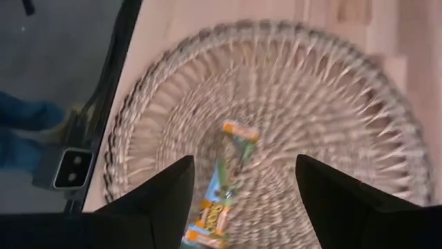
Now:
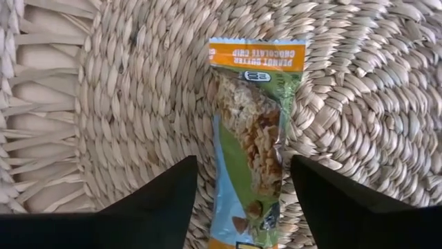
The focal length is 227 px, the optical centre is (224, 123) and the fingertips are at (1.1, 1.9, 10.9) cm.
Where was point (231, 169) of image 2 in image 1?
[220, 171]
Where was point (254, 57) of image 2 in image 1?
[240, 130]
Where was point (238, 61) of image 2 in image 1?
[233, 131]
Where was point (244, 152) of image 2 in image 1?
[225, 166]
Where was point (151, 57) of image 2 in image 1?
[200, 120]
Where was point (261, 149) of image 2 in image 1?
[233, 165]
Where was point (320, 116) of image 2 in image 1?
[262, 162]
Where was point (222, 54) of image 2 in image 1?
[228, 127]
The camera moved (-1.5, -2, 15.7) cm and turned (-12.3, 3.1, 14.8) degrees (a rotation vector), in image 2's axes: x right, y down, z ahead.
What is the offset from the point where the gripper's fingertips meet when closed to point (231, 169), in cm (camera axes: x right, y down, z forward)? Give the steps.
Match in image 1: (220, 171)
Lens distortion: small
Corrected for the turn = (220, 171) rotated by (12.3, -3.1, -14.8) degrees = (214, 123)
Shift in y = 123 − 169 = -46 px
Pixels from centre = 123 − 123 = 0 px
Depth = (focal length × move down − pixels from centre × move ahead) ÷ shift = (227 × (-2) − 0 × 15.7) ÷ (-46) = (-454 − 0) ÷ (-46) = -454 ÷ (-46) = 9.9 cm
Right of the camera = (x − centre x) × depth ÷ focal length = (231 − 224) × 9.9 ÷ 227 = 0.3 cm
Down from the camera = (y − centre y) × depth ÷ focal length = (169 − 123) × 9.9 ÷ 227 = 2.0 cm
From the fingertips = (right, down, depth) − fingertips = (0.3, 2.0, 9.9) − (1.1, 1.9, 10.9) = (-0.8, 0.1, -1.0) cm
If I closed now, would that point be between the fingertips? yes
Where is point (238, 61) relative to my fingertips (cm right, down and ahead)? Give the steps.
Match in image 1: (233, 131)
Lens distortion: small
Corrected for the turn = (233, 131) rotated by (12.3, -3.1, -14.8) degrees = (216, 81)
Shift in x = 216 − 238 = -22 px
Pixels from centre = 216 − 224 = -8 px
Depth = (focal length × move right − pixels from centre × move ahead) ÷ shift = (227 × (-1.5) − (-8) × 15.7) ÷ (-22) = (-340.5 − (-125.6)) ÷ (-22) = -214.9 ÷ (-22) = 9.8 cm
Right of the camera = (x − centre x) × depth ÷ focal length = (238 − 224) × 9.8 ÷ 227 = 0.6 cm
Down from the camera = (y − centre y) × depth ÷ focal length = (61 − 123) × 9.8 ÷ 227 = -2.7 cm
From the fingertips = (right, down, depth) − fingertips = (0.6, -2.7, 9.8) − (1.1, 1.9, 10.9) = (-0.5, -4.6, -1.1) cm
If I closed now, would that point be between the fingertips? no
